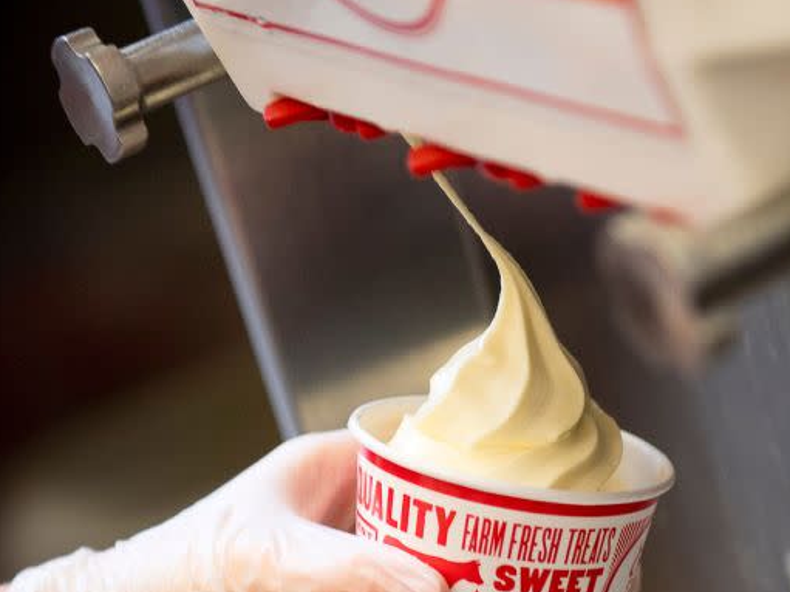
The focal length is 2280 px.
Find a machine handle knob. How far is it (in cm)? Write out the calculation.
Location: (127, 82)
Edge pixels: (62, 108), (212, 51)
Size in the image = sqrt((212 - 62)**2 + (108 - 51)**2) = 160 px
Real size ~ 4.6 cm
Depth = focal length * real size / size in the image = 2280 * 4.6 / 160 = 65.5 cm
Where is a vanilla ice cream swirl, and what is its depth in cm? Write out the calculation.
Location: (514, 398)
Edge pixels: (436, 175), (544, 487)
Size in the image = sqrt((544 - 436)**2 + (487 - 175)**2) = 330 px
Real size ~ 9.6 cm
Depth = focal length * real size / size in the image = 2280 * 9.6 / 330 = 66.3 cm
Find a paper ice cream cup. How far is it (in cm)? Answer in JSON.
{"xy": [507, 557], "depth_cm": 63.7}
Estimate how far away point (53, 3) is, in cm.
93.3
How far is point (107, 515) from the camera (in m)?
1.02
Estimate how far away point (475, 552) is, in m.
0.64
